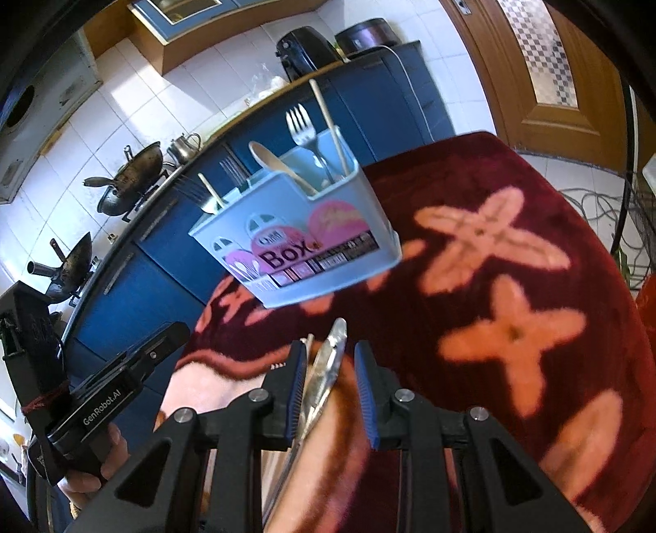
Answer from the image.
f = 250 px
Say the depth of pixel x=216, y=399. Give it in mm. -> approx. 252 millimeters
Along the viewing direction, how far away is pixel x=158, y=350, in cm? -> approx. 14.7 centimeters
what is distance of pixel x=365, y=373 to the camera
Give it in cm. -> approx. 9.5 centimeters
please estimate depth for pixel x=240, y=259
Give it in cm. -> approx. 26.2 centimeters
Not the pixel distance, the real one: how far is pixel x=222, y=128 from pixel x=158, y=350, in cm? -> approx. 66.8 centimeters
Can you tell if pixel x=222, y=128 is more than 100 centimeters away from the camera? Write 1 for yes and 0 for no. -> 0
